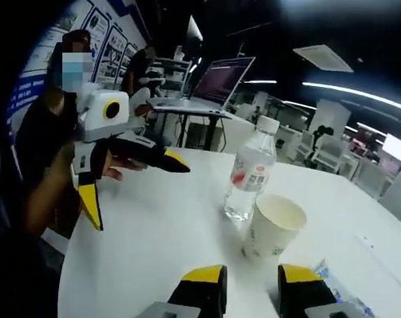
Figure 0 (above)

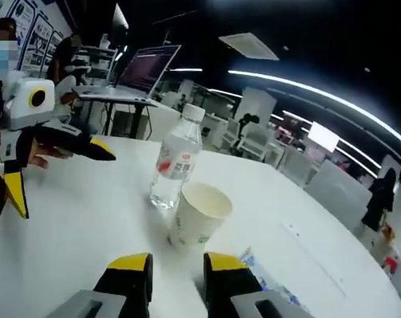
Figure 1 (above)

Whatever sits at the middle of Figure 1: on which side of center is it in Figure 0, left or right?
right
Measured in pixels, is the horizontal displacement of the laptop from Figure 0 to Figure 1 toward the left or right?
left
